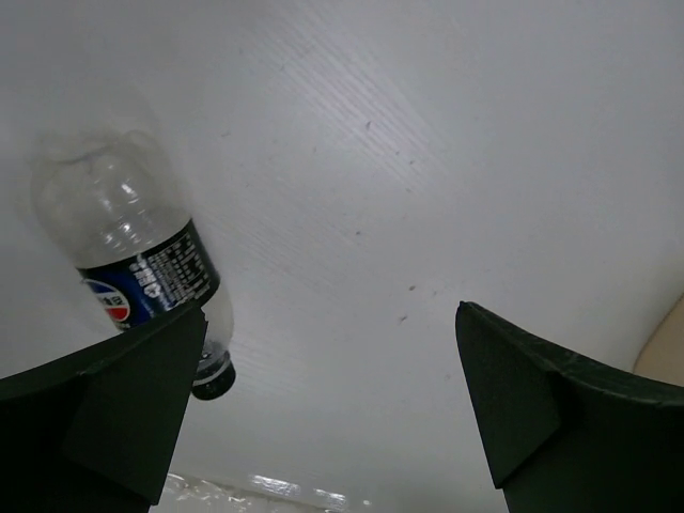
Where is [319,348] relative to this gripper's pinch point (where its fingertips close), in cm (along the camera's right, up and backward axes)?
(-1.4, -4.8, -16.2)

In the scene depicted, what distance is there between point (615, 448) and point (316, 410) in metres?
0.29

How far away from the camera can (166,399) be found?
119 mm

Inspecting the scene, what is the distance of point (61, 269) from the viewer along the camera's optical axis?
0.730 feet

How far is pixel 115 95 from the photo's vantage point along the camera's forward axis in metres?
0.21

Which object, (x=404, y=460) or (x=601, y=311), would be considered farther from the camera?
(x=601, y=311)

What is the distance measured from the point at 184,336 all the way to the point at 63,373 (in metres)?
0.05

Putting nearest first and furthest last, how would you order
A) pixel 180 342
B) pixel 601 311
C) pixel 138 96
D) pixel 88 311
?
pixel 180 342 < pixel 138 96 < pixel 88 311 < pixel 601 311

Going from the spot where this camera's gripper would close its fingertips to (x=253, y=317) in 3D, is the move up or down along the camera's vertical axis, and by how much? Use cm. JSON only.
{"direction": "down", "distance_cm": 2.1}

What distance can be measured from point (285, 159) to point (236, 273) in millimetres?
77

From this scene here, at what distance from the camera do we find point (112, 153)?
215mm

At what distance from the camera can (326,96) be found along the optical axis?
254 mm

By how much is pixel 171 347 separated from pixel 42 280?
0.486 ft

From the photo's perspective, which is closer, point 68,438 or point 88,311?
point 68,438

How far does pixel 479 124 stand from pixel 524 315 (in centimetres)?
19.4

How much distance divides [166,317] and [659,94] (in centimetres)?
46.5

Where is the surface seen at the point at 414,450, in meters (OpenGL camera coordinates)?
(0.066, -0.179, -0.396)

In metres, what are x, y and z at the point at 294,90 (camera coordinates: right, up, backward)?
(-0.030, 0.101, -0.245)

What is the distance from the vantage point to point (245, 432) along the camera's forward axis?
1.009 feet

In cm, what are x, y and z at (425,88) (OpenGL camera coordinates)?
(5.4, 11.7, -28.0)

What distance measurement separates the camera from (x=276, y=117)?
245 millimetres

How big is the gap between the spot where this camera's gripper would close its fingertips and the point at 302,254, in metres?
0.14

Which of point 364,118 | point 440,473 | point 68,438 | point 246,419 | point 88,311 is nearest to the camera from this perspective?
point 68,438

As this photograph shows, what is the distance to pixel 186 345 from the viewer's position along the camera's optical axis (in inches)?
5.28

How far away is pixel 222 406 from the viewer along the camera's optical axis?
0.29m

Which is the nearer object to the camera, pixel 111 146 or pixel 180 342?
pixel 180 342

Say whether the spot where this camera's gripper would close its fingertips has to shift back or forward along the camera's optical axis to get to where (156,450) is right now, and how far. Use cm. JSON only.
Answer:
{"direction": "back", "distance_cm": 3.7}
